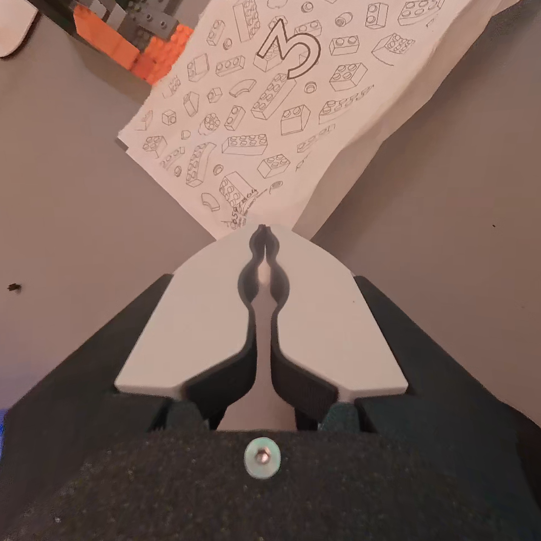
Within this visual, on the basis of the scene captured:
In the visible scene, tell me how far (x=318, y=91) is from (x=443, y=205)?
0.093 m

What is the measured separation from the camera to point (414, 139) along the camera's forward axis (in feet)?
0.531

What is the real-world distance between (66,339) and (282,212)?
201 mm

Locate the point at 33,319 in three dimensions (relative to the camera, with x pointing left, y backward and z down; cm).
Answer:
(19.2, -24.6, 3.8)

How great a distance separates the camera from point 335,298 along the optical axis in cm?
8.8

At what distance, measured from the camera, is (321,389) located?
0.221ft

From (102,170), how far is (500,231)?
0.263 meters

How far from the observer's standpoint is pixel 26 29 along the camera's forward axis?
0.256 metres

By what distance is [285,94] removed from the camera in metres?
0.176

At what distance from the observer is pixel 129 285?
0.716 ft

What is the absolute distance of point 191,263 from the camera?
99 mm

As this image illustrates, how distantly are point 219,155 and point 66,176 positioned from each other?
0.478ft

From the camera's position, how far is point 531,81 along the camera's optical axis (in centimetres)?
14.5

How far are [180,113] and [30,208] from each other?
0.158 meters

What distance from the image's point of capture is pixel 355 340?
0.250ft

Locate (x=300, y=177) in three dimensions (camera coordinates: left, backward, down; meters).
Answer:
(-0.015, -0.147, -0.046)

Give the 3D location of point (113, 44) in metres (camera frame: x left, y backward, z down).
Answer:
(0.113, -0.206, -0.163)

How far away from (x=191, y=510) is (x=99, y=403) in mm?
29
